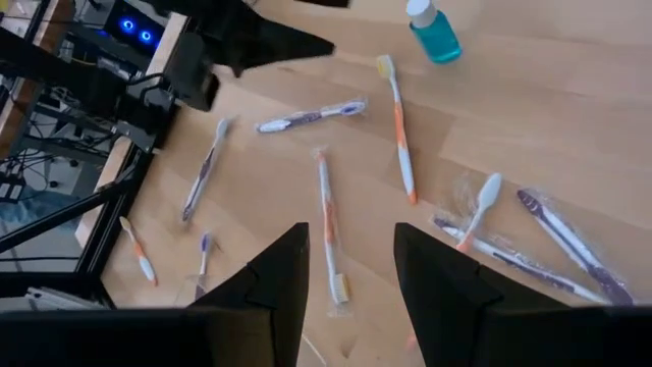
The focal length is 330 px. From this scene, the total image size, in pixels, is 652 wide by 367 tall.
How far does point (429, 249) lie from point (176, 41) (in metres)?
0.746

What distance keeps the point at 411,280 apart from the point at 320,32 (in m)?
0.455

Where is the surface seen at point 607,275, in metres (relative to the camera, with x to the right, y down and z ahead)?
(0.210, 0.070, 0.242)

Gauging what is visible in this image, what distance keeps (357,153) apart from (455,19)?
0.184m

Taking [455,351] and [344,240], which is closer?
[455,351]

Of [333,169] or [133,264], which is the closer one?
[333,169]

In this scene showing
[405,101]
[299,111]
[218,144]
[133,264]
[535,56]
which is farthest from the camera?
[133,264]

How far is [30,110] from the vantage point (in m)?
1.425

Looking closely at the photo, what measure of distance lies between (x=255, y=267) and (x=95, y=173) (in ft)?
10.366

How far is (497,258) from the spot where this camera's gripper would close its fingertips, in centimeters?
23.4

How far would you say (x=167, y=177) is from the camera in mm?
610

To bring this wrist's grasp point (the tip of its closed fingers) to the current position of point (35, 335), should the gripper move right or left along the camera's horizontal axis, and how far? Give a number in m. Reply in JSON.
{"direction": "left", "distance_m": 0.041}

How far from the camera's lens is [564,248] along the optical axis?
0.262 m

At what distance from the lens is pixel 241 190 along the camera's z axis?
0.492 m

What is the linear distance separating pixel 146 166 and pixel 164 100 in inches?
5.39

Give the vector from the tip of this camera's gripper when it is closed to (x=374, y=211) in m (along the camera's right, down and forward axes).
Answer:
(0.044, 0.015, 0.256)

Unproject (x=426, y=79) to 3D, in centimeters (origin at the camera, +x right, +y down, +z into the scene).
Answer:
(11.4, -11.3, 36.8)

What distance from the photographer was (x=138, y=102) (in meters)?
0.611

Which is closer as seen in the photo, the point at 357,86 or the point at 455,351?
the point at 455,351

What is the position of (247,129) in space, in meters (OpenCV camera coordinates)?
(-0.121, -0.079, 0.516)

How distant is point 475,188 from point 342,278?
166mm

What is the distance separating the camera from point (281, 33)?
26.3 cm

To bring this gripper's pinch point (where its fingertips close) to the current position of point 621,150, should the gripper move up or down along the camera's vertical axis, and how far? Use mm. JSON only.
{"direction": "up", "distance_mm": 42}

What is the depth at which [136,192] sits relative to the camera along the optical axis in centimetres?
65.8

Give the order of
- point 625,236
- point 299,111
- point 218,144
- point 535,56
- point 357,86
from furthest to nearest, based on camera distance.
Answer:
1. point 218,144
2. point 299,111
3. point 357,86
4. point 535,56
5. point 625,236

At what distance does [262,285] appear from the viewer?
6.4 cm

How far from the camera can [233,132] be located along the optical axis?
534 mm
